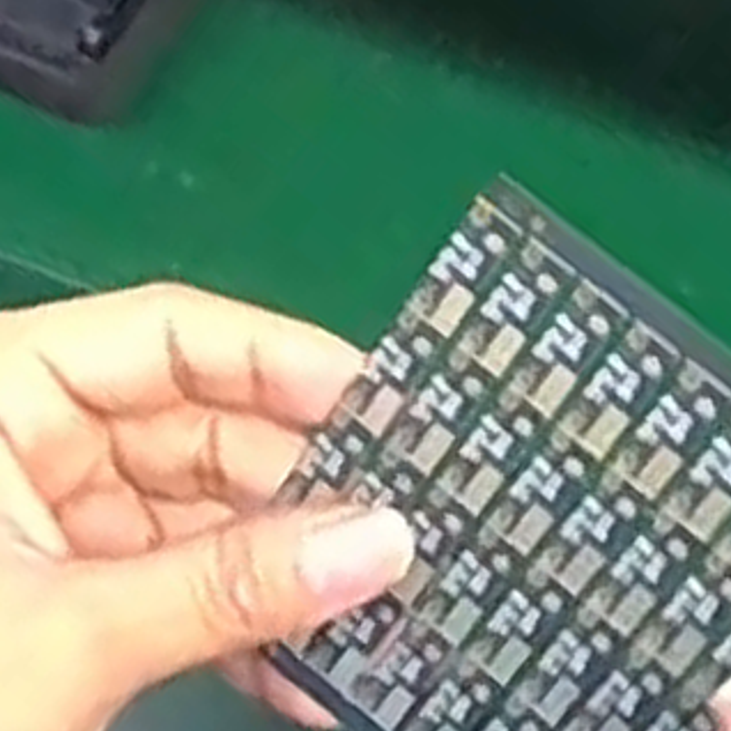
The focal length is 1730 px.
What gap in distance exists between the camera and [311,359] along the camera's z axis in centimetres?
28.4

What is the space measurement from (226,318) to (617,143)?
253mm

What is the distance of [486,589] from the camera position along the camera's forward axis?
0.28 metres

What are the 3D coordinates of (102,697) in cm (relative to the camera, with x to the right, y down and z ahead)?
(-4.1, 5.1, 26.6)

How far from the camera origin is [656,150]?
20.06 inches

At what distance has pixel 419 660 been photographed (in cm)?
28.6

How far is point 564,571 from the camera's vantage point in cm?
27.6

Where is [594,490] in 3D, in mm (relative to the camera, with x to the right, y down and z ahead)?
(36, 20, 270)

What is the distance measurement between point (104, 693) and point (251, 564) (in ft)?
0.10

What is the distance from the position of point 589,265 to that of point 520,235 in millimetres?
12

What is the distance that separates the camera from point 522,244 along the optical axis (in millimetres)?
269

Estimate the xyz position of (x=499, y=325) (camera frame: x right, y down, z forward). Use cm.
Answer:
(2.1, -0.6, 27.3)

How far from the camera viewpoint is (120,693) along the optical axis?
10.51 inches

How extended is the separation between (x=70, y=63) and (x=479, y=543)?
273 millimetres

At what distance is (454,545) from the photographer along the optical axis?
280 millimetres

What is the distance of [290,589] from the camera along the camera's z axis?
27.5 cm
